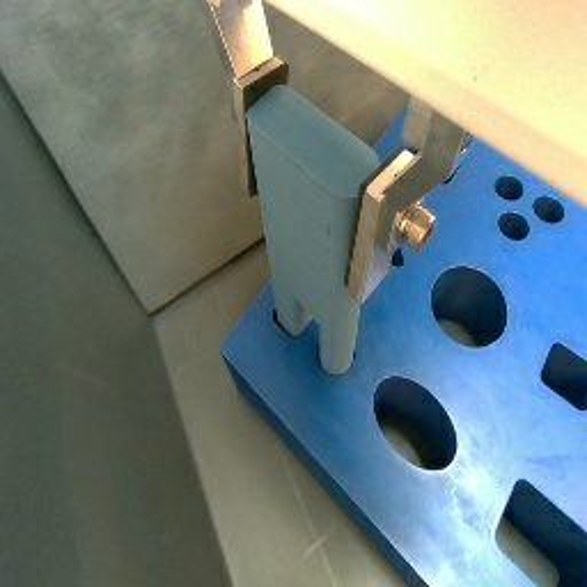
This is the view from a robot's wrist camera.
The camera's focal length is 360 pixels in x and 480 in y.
Which one is less deep in the scene, pixel (528, 218) or the blue board seen at (491, 379)? Tell me briefly.
Looks like the blue board seen at (491, 379).
Checking: how far is pixel (349, 507) from my camera right now? Tell me briefly.
The camera is 7.8 in from pixel (349, 507).
distance from camera to pixel (432, 306)? Tell me briefly.
That's 9.4 in.
Guess how far pixel (189, 347) is from the lens. Tell me briefly.
Roughly 11.2 in from the viewpoint.
What's the z-distance of pixel (473, 553) from the camera? Tell me briefly.
Around 6.4 in.
Is pixel (310, 445) nearer the camera than pixel (443, 526) is? Return a boolean.
False
